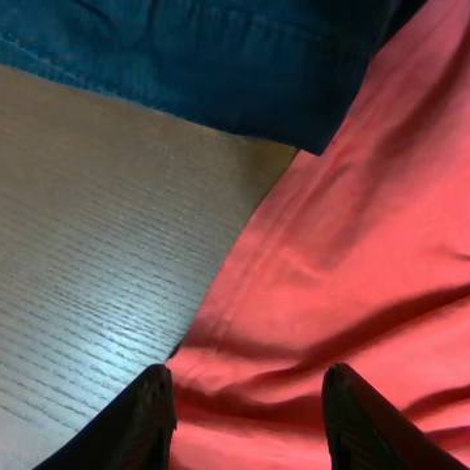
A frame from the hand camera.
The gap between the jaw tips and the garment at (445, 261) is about 0.173 metres.
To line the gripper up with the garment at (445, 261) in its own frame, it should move 0.107 metres to the right and 0.042 metres down.
